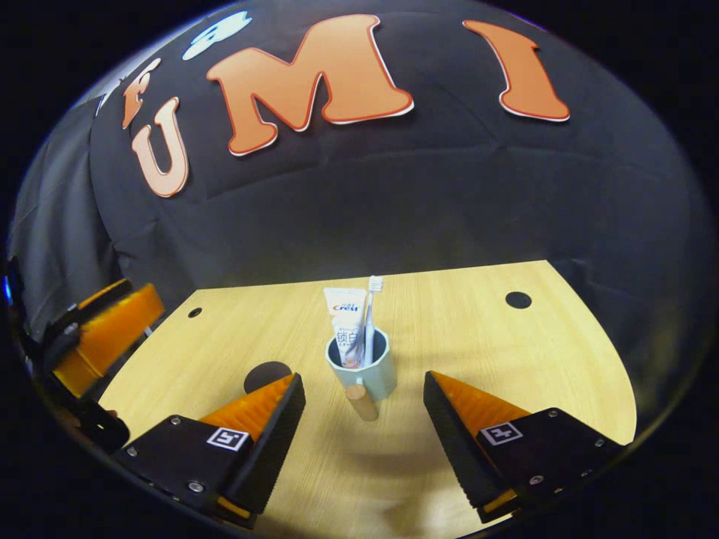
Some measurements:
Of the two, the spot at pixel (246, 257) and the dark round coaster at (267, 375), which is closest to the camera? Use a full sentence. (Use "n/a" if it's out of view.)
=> Of the spot at pixel (246, 257) and the dark round coaster at (267, 375), the lower depth value goes to the dark round coaster at (267, 375).
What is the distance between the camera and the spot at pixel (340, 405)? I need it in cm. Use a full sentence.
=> The z-distance from the camera to the spot at pixel (340, 405) is 27 cm.
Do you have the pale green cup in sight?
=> Yes
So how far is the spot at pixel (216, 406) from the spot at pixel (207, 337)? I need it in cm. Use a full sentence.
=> Taking depth into account, the spot at pixel (216, 406) and the spot at pixel (207, 337) are 23 cm apart.
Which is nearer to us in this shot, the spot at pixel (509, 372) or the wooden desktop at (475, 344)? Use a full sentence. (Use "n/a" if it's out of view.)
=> The spot at pixel (509, 372) and the wooden desktop at (475, 344) differ in depth, and the closer of them is the spot at pixel (509, 372).
